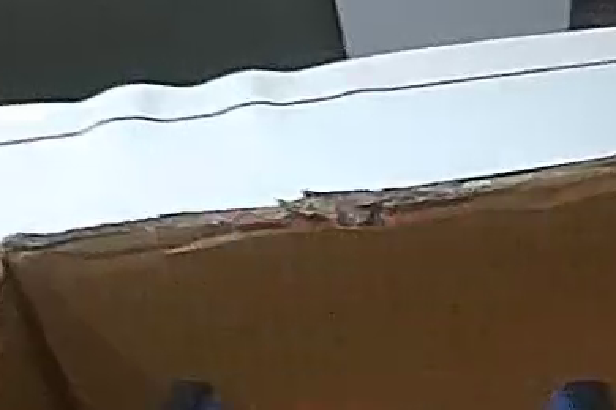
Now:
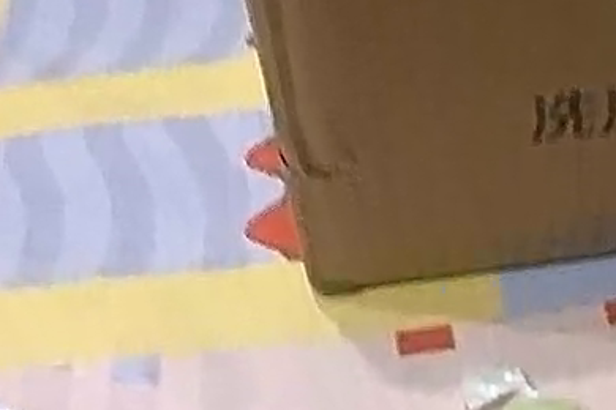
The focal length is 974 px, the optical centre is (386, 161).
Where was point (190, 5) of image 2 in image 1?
out of view
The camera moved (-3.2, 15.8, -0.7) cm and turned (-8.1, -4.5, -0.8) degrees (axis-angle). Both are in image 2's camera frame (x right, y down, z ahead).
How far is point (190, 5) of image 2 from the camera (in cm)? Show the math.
In image 1: out of view, so can't triangulate
Depth by eye ≈ 33.1 cm
